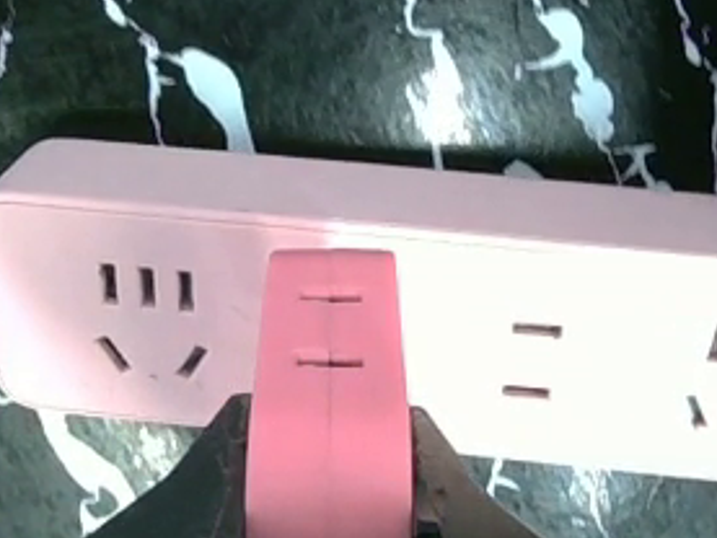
- the surface at x=161, y=368/the surface at x=73, y=135 farther from lens: The surface at x=73, y=135.
- depth order the surface at x=371, y=34 vs the surface at x=216, y=334 - farther: The surface at x=371, y=34.
- the surface at x=223, y=340 camera distance: 16.5 cm.
